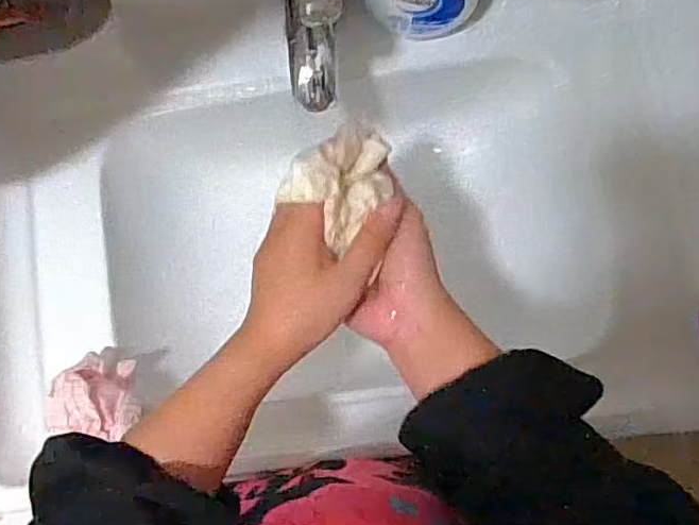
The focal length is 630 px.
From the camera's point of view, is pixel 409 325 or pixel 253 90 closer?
pixel 409 325

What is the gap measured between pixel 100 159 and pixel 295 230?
0.310 metres

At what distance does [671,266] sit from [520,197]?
0.501 feet

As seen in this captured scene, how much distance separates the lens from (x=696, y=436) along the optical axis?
1.620ft

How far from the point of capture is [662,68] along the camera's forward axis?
23.55 inches

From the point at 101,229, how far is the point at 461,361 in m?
0.385

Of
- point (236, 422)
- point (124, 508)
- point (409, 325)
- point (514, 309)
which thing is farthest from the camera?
point (514, 309)

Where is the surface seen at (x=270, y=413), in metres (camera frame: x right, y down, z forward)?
(-0.075, 0.141, 0.563)

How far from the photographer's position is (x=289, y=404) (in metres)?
0.570

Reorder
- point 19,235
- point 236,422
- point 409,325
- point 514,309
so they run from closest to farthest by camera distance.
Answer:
point 236,422 → point 409,325 → point 19,235 → point 514,309

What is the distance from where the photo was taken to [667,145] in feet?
1.956

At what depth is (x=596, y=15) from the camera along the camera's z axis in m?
0.608

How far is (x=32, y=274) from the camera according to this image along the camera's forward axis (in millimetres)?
578

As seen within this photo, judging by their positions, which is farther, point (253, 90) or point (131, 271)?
point (253, 90)

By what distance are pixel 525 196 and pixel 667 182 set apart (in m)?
0.123

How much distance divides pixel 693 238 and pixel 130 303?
51.9 centimetres

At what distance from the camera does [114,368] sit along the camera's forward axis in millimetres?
552

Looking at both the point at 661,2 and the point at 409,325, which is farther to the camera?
the point at 661,2

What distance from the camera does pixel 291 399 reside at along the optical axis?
57.2 cm

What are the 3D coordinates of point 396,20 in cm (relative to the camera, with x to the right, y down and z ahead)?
(3.9, -21.7, 60.0)

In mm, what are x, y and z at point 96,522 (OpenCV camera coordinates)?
(-133, 137, 306)

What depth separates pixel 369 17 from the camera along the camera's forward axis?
611 millimetres
